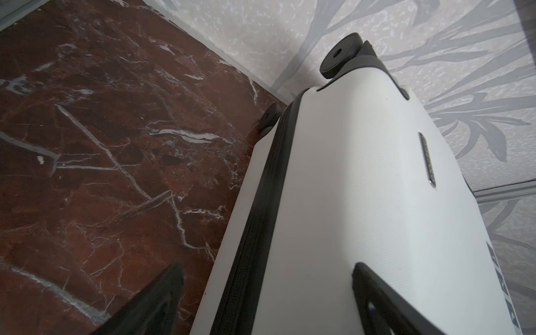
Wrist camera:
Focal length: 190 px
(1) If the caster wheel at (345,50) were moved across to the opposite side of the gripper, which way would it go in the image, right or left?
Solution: Left
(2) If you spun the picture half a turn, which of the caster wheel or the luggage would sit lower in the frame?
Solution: The caster wheel
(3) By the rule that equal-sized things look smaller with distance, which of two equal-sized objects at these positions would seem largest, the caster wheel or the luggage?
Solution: The luggage
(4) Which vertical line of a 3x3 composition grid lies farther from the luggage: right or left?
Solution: Left
